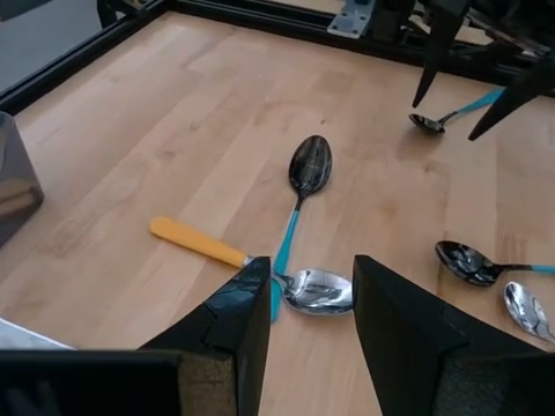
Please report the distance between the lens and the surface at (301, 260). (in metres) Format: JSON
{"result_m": 0.320}
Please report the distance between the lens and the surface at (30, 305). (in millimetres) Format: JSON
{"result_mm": 279}
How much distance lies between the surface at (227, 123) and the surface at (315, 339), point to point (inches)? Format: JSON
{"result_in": 10.7}
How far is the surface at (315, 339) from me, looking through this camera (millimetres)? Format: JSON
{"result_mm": 275}
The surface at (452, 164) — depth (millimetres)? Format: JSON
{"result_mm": 412}
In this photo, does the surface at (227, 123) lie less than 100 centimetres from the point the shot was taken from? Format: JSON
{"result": true}
